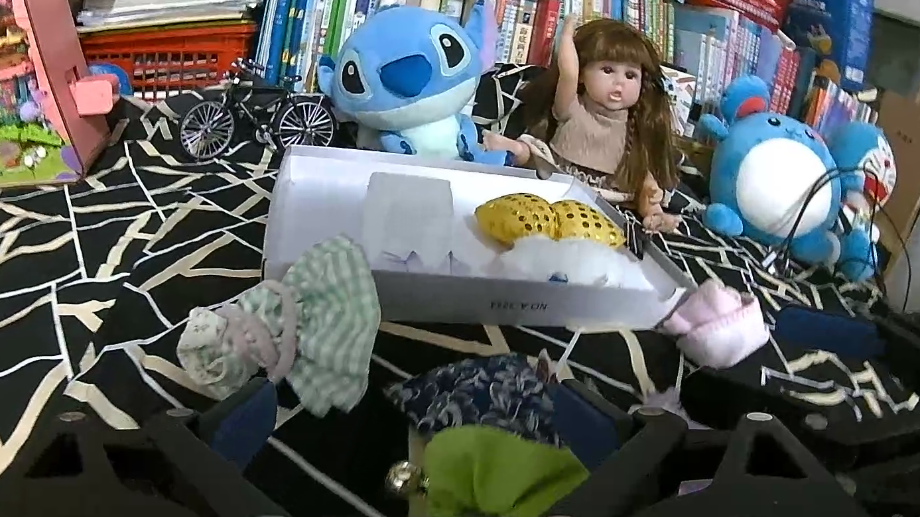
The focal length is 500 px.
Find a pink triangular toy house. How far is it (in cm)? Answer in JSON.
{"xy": [21, 112], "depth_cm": 33.6}
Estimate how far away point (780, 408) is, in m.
0.102
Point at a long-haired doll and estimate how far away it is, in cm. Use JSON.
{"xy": [595, 112], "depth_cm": 52.6}
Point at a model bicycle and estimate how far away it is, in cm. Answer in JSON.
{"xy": [282, 118], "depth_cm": 50.2}
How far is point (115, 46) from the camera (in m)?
0.437
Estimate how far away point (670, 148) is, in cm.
51.5
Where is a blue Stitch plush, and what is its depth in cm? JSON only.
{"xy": [404, 76], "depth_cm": 42.7}
